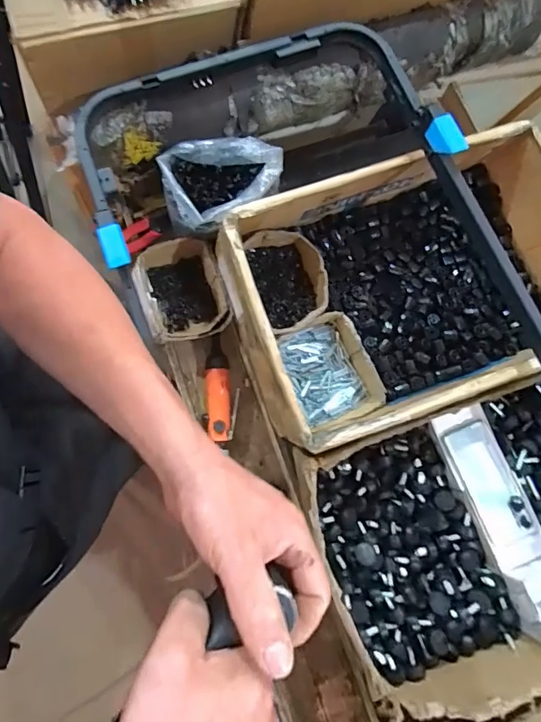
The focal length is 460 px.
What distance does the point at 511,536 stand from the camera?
0.78 meters

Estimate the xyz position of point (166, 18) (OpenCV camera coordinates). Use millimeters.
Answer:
(-145, -489, 559)

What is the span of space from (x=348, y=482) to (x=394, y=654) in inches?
8.26

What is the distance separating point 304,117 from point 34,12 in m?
0.44

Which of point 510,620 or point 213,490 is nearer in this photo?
point 213,490

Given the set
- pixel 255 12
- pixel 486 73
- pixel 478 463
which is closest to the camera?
pixel 255 12

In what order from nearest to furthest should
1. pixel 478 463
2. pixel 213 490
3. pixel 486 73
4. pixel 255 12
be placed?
1. pixel 213 490
2. pixel 255 12
3. pixel 478 463
4. pixel 486 73

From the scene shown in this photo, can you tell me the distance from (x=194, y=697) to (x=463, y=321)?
0.68 m

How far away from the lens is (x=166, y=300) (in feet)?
2.56

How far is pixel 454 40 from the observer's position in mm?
686

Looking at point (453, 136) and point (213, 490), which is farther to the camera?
point (453, 136)

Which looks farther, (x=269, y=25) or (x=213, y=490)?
(x=269, y=25)

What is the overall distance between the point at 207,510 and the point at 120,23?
63.6cm

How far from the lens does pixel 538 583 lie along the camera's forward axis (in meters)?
0.76

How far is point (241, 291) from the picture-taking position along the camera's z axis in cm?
65.5

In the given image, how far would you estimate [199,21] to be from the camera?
1.893ft

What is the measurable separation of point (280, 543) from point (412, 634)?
49.7 cm

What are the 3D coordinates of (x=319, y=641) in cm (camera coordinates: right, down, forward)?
(6.3, 41.9, 85.2)

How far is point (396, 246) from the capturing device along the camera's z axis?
84.1 cm

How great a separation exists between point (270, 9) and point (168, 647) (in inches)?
29.32

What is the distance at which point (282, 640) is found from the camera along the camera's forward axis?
32.0 centimetres

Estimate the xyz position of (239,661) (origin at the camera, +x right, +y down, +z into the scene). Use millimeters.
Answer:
(-24, 177, 330)

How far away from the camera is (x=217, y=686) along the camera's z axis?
0.31 m
